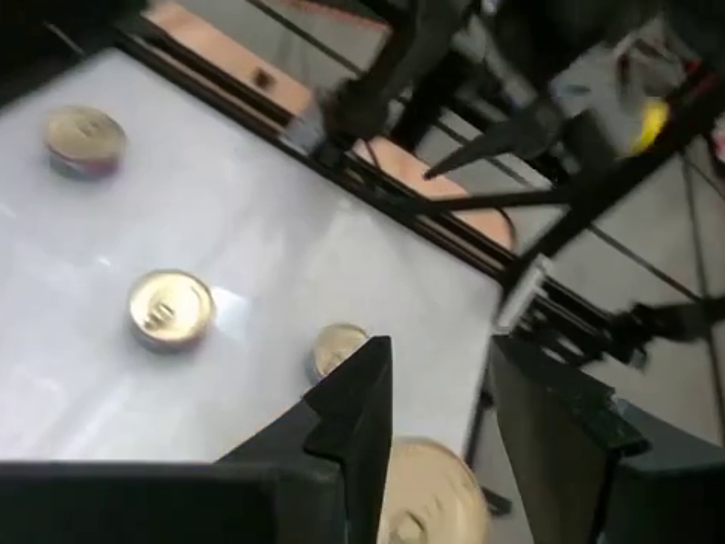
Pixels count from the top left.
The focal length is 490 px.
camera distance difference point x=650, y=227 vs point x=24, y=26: 86.0 inches
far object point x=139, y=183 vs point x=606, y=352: point x=606, y=352
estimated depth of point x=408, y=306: 28.6 inches
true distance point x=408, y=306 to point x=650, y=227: 109.3 inches
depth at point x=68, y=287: 21.7 inches
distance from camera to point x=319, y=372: 22.5 inches
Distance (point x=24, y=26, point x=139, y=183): 11.7 inches
